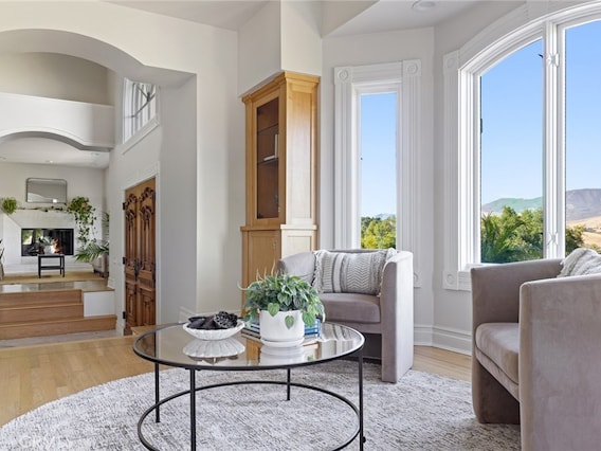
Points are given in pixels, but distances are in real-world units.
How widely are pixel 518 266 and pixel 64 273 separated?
10.9 m

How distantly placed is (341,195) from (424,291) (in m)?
1.05

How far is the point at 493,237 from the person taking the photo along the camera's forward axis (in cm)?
369

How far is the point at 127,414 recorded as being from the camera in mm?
2331

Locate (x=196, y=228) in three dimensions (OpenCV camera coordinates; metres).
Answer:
(-0.96, 0.02, 4.51)

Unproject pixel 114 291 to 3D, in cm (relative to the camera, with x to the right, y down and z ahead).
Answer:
(-302, 108, 793)

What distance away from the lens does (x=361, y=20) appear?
3.88m

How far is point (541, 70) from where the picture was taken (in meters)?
3.32

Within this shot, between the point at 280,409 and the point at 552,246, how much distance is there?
2015 millimetres

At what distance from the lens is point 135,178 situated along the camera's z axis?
6.44 meters

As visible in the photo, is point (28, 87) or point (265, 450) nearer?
point (265, 450)

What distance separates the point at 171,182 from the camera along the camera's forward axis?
5.14 m

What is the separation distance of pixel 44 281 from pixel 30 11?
6.97 m

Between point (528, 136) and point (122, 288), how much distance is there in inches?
235

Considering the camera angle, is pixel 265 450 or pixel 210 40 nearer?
pixel 265 450

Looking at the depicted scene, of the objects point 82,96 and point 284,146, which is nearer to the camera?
point 284,146

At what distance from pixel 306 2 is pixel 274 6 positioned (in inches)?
10.9

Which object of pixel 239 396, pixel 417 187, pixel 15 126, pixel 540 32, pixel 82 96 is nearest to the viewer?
pixel 239 396

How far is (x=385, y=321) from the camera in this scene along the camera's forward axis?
287 centimetres

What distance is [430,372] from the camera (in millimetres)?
3128

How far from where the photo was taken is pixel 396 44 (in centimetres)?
406

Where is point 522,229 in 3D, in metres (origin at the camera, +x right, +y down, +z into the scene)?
(1.54, 0.03, 3.48)

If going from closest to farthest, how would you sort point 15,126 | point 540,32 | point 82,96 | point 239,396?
point 239,396 → point 540,32 → point 15,126 → point 82,96
